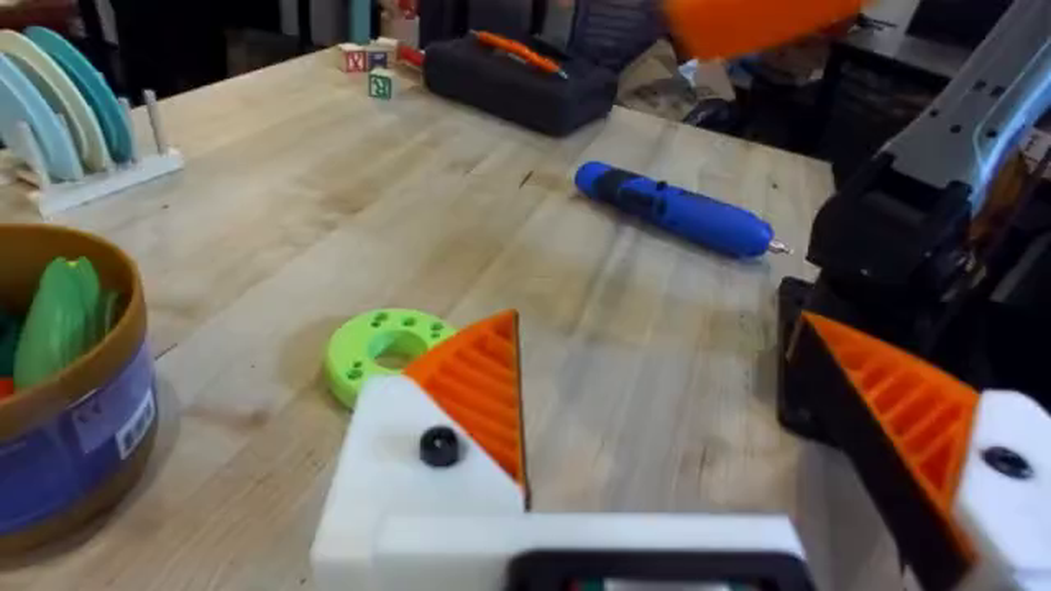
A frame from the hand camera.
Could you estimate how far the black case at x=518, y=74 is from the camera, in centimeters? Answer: About 76.5cm.
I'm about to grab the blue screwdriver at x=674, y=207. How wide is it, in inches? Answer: About 1.8in.
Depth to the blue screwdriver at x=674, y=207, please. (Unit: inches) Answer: About 23.3in.
